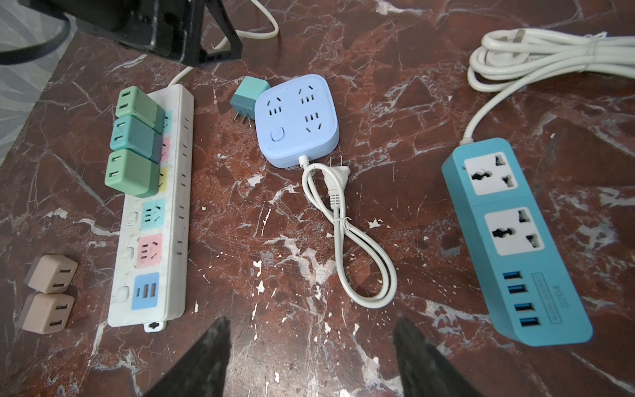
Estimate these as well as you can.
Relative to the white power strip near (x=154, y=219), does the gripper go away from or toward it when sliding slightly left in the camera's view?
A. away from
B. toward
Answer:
B.
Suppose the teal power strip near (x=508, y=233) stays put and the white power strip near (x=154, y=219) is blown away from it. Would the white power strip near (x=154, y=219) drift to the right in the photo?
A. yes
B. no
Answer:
B.
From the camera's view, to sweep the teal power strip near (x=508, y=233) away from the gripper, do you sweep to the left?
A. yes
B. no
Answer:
B.
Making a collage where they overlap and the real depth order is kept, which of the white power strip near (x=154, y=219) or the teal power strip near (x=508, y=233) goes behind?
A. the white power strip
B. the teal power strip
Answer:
A.
